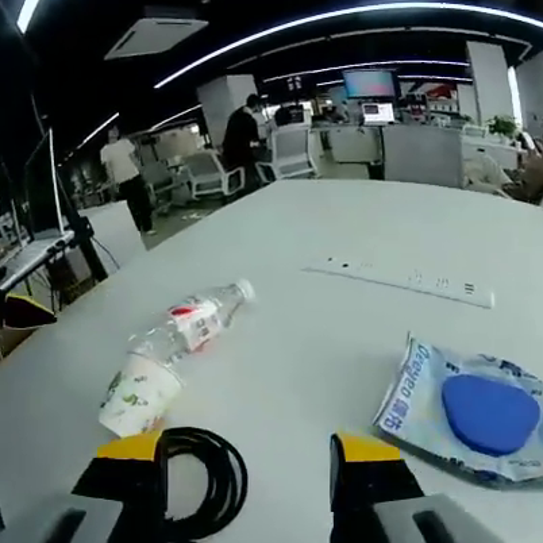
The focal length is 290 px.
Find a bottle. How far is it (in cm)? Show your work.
Pixel: (204, 314)
Opposite edges: (180, 303), (208, 339)
Size in the image = √((208 − 180)² + (339 − 303)²) = 46 px
True size ≈ 5.6 cm
Depth = focal length × true size / size in the image = 290 × 5.6 / 46 = 35.3 cm
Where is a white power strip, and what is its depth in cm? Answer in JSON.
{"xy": [414, 280], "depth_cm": 35.5}
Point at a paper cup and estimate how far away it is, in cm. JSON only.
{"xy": [141, 392], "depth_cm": 24.5}
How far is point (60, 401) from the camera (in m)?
0.33
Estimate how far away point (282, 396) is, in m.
0.27
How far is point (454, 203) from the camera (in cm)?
55.5
